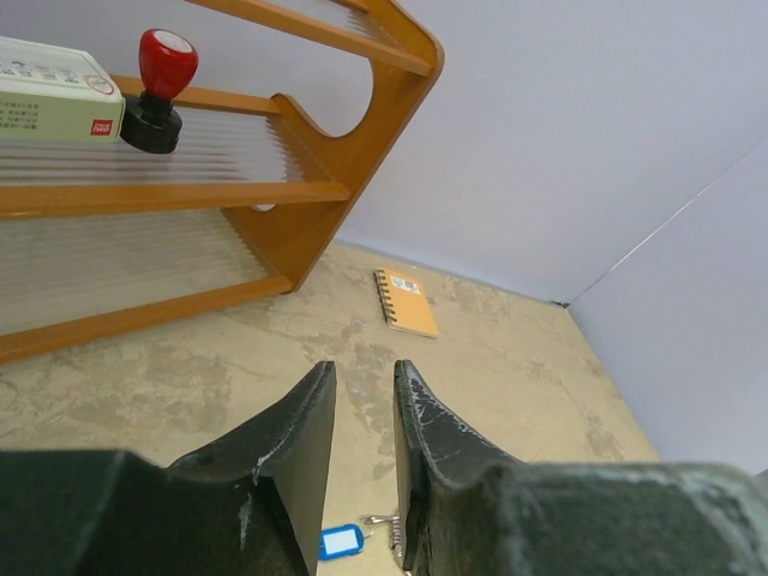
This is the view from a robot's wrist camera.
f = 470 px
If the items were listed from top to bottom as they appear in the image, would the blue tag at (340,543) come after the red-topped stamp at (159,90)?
Yes.
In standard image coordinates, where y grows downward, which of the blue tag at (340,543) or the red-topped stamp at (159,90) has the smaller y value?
The red-topped stamp.
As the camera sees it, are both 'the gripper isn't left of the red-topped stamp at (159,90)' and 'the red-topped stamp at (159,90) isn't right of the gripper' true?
Yes.
